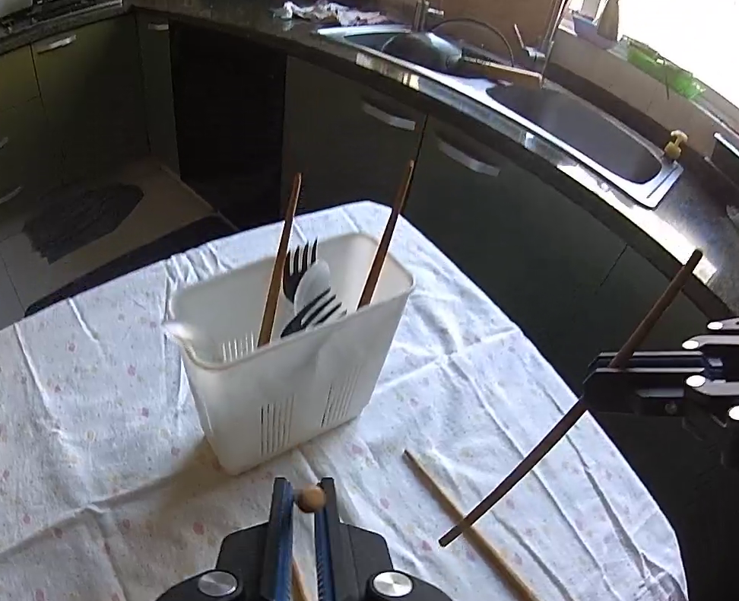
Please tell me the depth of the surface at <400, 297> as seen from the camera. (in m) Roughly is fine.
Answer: 0.28m
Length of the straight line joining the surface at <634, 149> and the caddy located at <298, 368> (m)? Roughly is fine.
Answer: 0.99m
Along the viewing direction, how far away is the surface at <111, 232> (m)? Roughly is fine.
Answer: 1.55m
